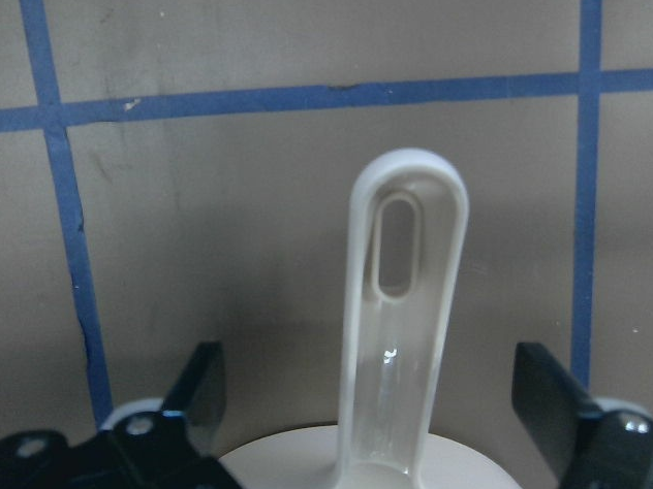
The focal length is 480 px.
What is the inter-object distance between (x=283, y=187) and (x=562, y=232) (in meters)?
0.128

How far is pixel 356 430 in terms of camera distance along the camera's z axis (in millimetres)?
221

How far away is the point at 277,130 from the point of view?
208 millimetres

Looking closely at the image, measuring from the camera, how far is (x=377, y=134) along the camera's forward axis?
20.9 centimetres

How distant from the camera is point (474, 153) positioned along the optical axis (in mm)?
211

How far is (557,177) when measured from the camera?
0.213 m

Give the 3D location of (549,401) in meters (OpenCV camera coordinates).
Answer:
(0.056, 0.040, 0.120)

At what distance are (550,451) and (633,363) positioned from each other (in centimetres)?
14.2

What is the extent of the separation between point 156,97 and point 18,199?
77 mm

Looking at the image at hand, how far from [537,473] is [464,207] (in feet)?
0.451

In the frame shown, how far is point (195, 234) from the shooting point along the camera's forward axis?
0.214 meters

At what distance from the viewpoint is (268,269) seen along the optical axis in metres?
0.217

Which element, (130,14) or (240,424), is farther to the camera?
(240,424)

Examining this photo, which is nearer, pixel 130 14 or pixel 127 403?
pixel 130 14

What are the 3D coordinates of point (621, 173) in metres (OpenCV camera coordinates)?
(0.133, -0.032, 0.213)

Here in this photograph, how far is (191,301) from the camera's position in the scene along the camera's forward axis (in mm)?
219

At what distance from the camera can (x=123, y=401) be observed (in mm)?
226

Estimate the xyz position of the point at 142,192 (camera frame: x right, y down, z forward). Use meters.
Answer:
(-0.081, -0.023, 0.211)

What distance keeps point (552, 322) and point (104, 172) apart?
0.214 meters

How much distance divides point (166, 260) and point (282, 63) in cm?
10.1
